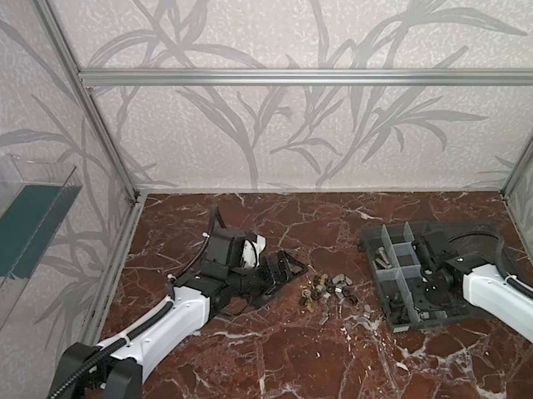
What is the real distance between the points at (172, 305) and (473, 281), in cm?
45.8
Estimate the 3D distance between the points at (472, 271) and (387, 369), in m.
0.365
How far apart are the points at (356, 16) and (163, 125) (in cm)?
58.1
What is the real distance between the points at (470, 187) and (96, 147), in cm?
113.7
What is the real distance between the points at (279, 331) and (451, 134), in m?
0.733
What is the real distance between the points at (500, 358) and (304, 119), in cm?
77.4
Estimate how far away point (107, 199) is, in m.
1.158
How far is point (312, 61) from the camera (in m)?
0.962
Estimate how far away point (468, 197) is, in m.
1.234
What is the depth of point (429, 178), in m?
1.263
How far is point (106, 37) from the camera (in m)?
0.911
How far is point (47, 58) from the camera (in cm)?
88.2
